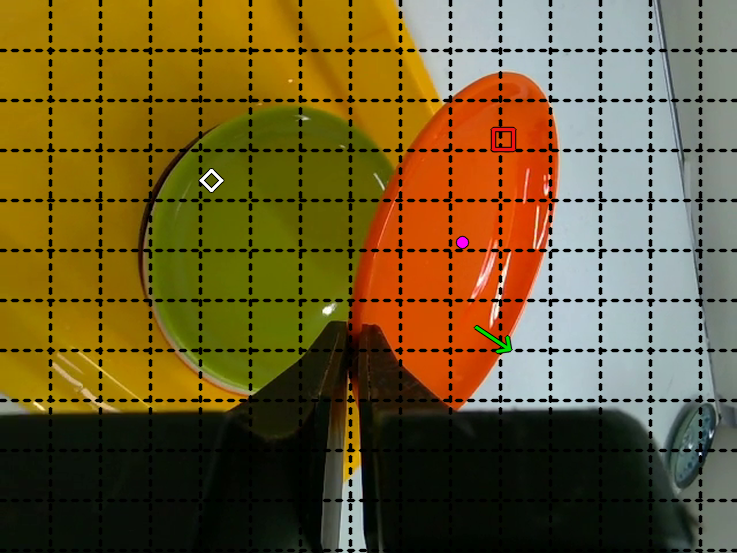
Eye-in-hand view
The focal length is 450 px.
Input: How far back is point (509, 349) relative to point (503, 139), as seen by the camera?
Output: 24.8cm farther.
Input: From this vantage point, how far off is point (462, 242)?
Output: 18.9cm or so.
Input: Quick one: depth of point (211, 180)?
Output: Looks like 20.4cm.
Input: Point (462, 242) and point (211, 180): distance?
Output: The distance is about 11.6cm.
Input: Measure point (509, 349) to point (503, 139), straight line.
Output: Around 28.8cm.
